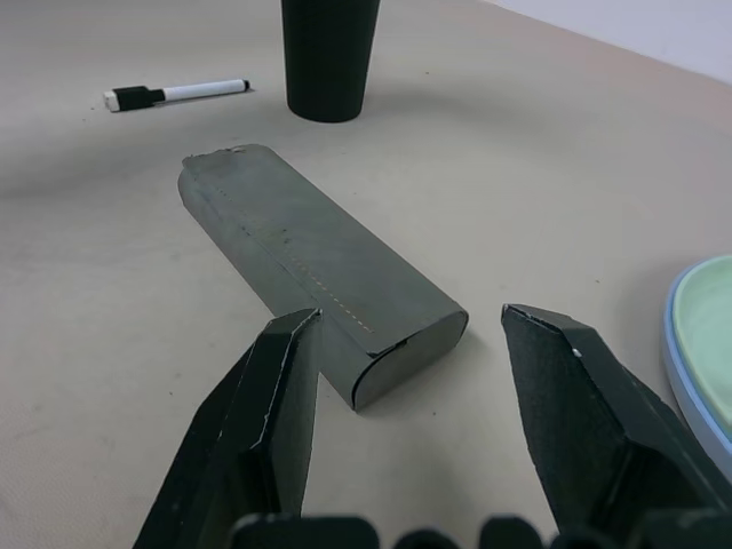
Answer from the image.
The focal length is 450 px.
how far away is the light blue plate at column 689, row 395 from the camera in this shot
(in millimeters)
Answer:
162 mm.
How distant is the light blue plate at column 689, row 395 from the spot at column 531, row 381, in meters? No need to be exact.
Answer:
0.12 m.
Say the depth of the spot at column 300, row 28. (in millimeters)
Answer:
299 mm.
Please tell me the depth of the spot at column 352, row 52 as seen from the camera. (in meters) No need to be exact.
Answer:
0.31 m.
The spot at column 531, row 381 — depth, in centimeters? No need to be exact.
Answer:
9 cm.
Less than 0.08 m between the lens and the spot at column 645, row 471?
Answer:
Yes.
